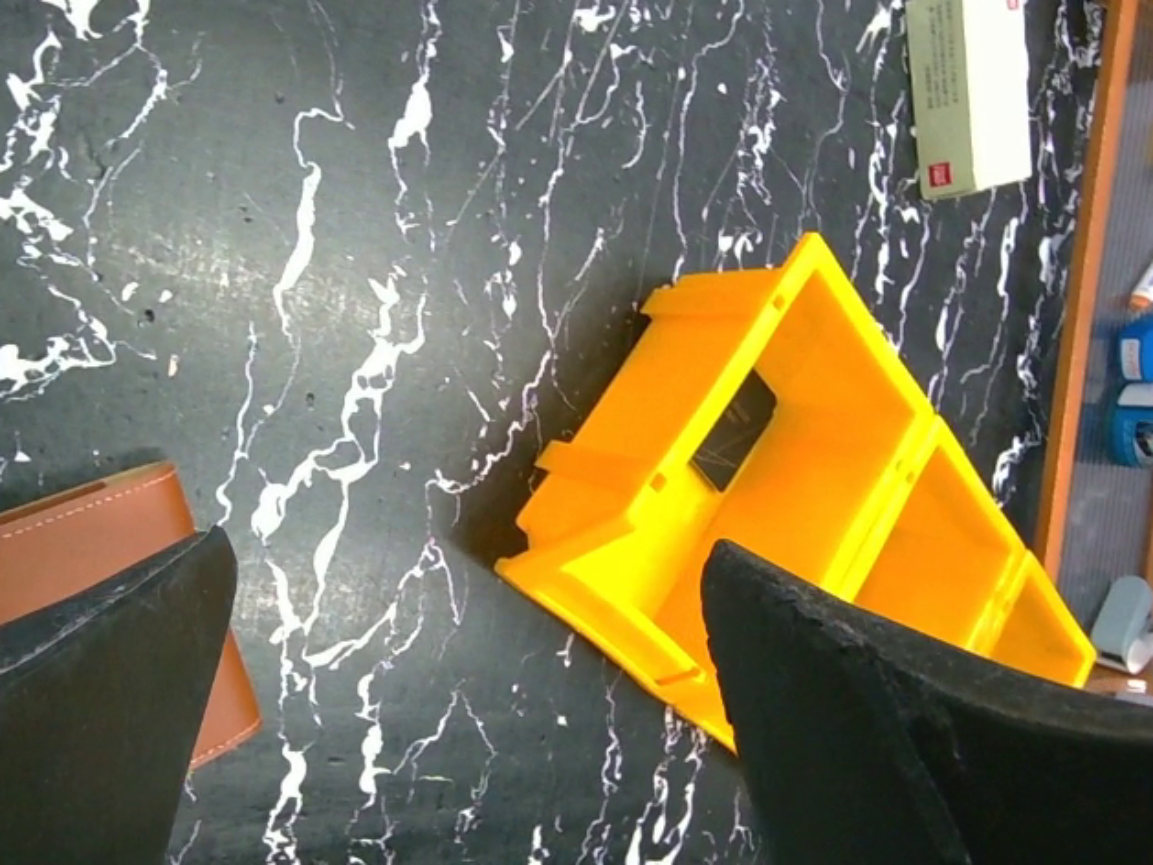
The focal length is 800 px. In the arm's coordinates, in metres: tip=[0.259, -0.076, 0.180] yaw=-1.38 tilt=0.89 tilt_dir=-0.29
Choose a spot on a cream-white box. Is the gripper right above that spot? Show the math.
Cream-white box: pixel (948, 90)
Where the gripper would land: (241, 451)
Gap right in the picture ≈ 0.385 m
Gap up in the picture ≈ 0.183 m
Picture right, in the arm's axes = (cos(yaw), sin(yaw)) = (cos(-1.38), sin(-1.38)) = (0.190, -0.982)
Picture up, in the arm's axes = (-sin(yaw), cos(yaw)) = (0.982, 0.190)
Move = gap right · picture right + gap up · picture up = 0.385 · (0.190, -0.982) + 0.183 · (0.982, 0.190) = (0.253, -0.343) m
Target = tip + move = (0.259, -0.076) + (0.253, -0.343) = (0.512, -0.419) m
Length of the move = √(0.253² + (-0.343)²) = 0.426 m
Lined up (within 0.02 m)? 0.426 ≥ 0.02, so no
